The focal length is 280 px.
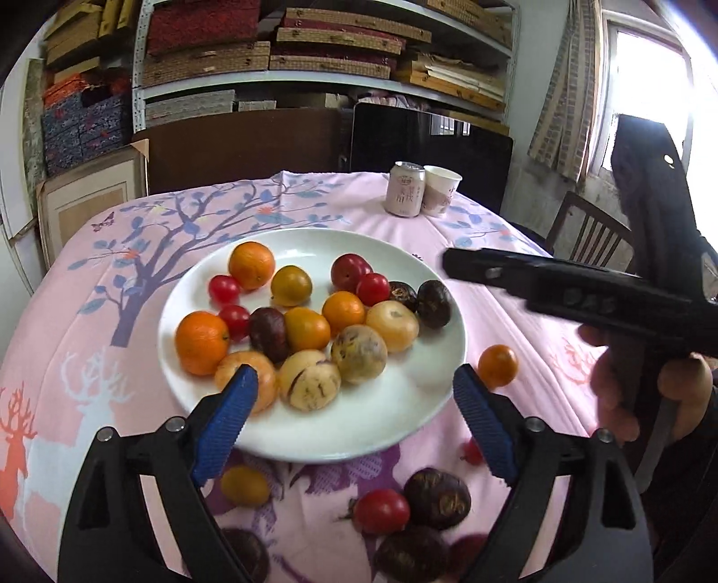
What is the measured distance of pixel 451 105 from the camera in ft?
3.700

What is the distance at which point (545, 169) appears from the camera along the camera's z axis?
1.150 meters

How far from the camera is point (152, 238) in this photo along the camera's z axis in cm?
32.9

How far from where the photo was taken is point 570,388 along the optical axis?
0.207 m

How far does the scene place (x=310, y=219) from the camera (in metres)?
0.412

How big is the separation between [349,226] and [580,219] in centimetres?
136.6

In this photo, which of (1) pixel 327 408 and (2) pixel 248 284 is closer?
(1) pixel 327 408

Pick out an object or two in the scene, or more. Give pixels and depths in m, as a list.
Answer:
- white plate (404, 418): 0.166 m
- small yellow fruit (244, 485): 0.117 m
- dark fruit (438, 498): 0.122 m
- tomato (381, 512): 0.112 m
- wooden chair (588, 234): 0.651 m
- orange fruit (497, 365): 0.199 m

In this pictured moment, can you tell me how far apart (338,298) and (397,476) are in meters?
0.141

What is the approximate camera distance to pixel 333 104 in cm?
101.6

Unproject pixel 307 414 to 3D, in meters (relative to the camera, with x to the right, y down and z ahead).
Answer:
(-0.032, 0.080, 0.173)

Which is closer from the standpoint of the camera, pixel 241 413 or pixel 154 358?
pixel 241 413

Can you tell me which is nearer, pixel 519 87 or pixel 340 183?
pixel 340 183

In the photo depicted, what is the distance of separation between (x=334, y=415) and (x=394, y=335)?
7.4 centimetres

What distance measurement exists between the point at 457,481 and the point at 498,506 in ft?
0.160

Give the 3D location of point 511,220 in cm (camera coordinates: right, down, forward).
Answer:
(96.8, -46.5, 146.9)

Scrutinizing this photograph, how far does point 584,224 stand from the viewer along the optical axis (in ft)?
2.155

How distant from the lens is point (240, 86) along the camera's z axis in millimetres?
846
